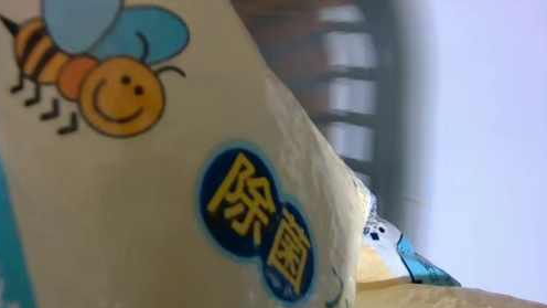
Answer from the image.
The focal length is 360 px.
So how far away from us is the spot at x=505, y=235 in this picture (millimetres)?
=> The spot at x=505, y=235 sits about 474 millimetres away.
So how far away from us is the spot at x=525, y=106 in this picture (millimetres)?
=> The spot at x=525, y=106 sits about 469 millimetres away.
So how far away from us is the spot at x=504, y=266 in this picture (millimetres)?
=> The spot at x=504, y=266 sits about 471 millimetres away.
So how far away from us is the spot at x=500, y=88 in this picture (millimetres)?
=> The spot at x=500, y=88 sits about 488 millimetres away.
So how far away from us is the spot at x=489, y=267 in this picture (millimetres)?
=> The spot at x=489, y=267 sits about 483 millimetres away.
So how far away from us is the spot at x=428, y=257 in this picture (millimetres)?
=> The spot at x=428, y=257 sits about 532 millimetres away.
